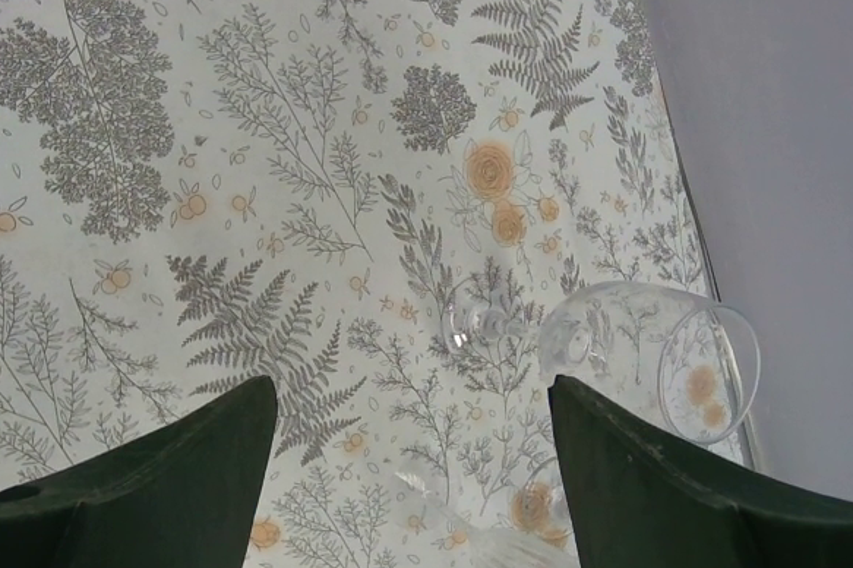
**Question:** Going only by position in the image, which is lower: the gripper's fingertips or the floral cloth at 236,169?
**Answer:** In the image, the gripper's fingertips appear lower than the floral cloth at 236,169.

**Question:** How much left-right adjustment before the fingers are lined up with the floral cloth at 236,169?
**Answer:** Probably 10.8 cm left.

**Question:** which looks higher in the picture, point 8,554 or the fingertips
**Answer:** In the picture, the fingertips appear higher than point 8,554.

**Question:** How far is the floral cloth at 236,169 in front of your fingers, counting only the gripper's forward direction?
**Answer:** That'd be 20.6 cm.

